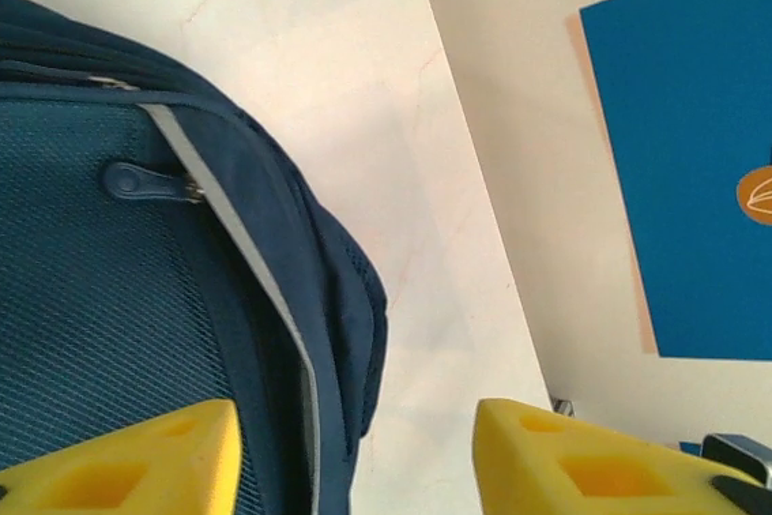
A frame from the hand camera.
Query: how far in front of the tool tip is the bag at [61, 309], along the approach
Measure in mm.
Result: 80 millimeters
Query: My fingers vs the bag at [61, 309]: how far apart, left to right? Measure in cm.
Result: Left 9.9 centimeters
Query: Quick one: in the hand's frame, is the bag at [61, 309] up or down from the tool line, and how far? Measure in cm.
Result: Down 3.2 centimeters
